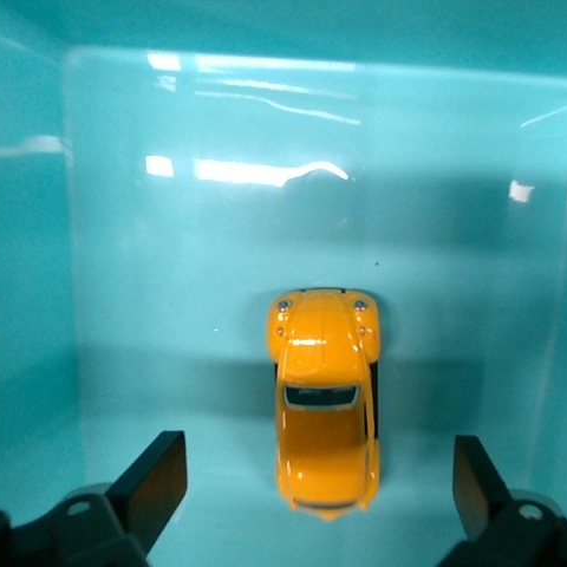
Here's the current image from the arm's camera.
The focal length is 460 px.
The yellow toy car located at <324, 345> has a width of 0.040 m.
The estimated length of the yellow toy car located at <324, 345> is 0.094 m.
